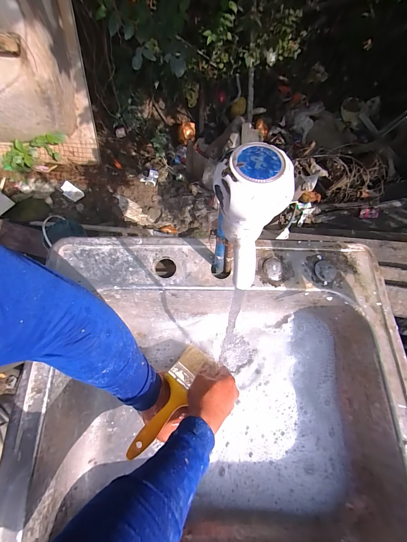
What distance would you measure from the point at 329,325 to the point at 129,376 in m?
0.41

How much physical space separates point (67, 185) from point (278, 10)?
210.8 cm

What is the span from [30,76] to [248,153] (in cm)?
118.7

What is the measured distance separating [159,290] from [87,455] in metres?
0.32

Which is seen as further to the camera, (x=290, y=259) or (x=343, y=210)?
(x=343, y=210)

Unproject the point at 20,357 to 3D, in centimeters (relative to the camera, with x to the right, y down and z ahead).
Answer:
(-18.1, 8.6, 25.0)

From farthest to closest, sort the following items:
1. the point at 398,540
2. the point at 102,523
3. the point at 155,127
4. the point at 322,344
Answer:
the point at 155,127 → the point at 322,344 → the point at 398,540 → the point at 102,523

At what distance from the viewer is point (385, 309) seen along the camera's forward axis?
0.46m

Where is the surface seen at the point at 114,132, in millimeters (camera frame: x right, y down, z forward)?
(-636, -993, 1817)

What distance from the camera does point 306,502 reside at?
1.451 feet

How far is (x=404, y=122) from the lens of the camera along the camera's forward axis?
81.35 inches

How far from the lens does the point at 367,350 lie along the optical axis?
45.9 centimetres

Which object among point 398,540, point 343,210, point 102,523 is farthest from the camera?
point 343,210

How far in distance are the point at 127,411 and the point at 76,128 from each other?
1.50 meters

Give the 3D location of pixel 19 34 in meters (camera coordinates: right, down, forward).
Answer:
(-0.590, -0.761, 0.814)

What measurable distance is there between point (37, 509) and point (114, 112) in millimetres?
2026

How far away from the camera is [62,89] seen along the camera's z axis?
1.08 metres

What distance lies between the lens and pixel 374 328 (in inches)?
17.71

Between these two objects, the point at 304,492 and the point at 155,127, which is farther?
the point at 155,127

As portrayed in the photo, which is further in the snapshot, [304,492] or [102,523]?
[304,492]

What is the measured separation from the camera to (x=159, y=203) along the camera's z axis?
166.7 centimetres

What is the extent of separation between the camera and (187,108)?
6.838ft

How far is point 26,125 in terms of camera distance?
3.716 feet
